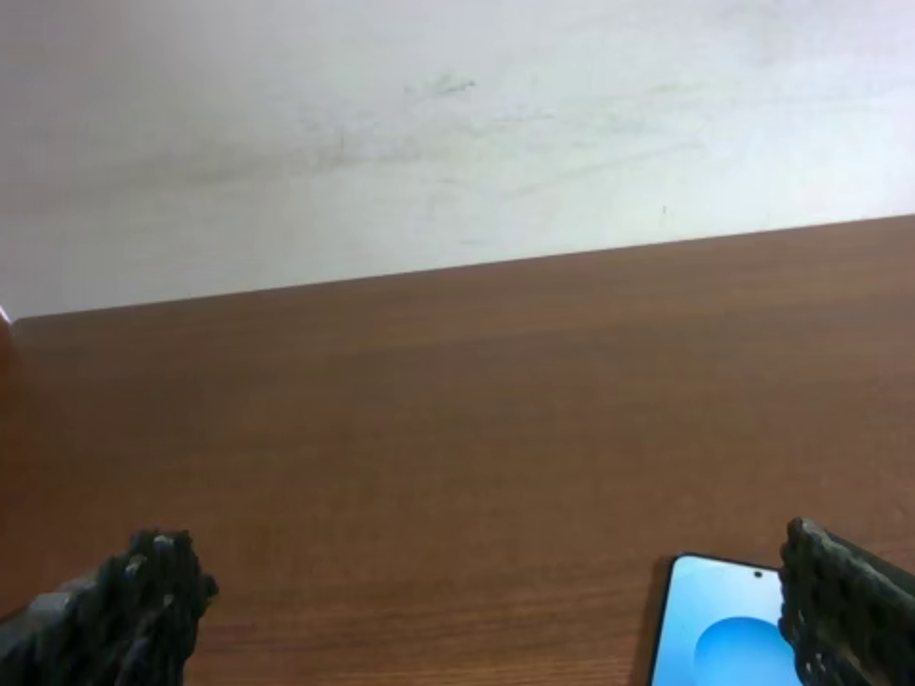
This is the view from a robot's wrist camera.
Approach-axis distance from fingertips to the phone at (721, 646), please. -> around 10.2 centimeters
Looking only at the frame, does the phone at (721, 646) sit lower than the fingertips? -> yes
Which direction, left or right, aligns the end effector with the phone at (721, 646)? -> right
